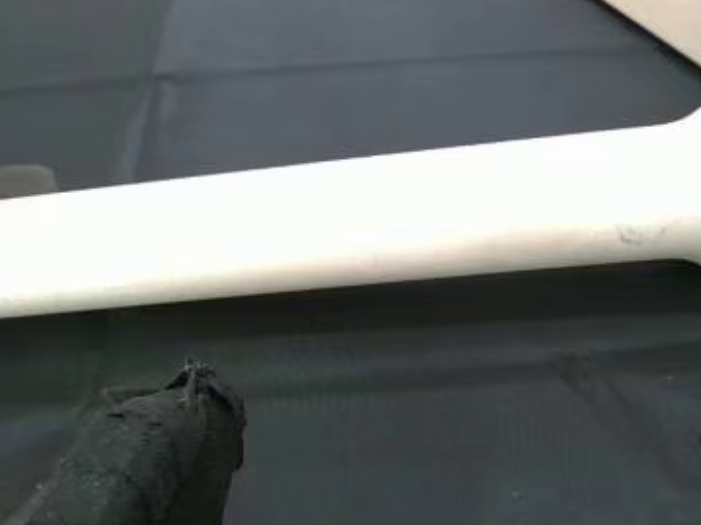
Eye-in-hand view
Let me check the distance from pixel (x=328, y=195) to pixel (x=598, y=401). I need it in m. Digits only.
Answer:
0.084
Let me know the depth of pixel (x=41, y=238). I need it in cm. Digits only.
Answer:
21.1
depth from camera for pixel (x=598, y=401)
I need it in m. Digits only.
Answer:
0.184
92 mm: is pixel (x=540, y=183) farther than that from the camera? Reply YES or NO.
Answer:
YES
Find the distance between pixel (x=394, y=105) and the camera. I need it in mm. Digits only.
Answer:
316
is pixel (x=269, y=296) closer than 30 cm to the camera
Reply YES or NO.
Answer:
YES
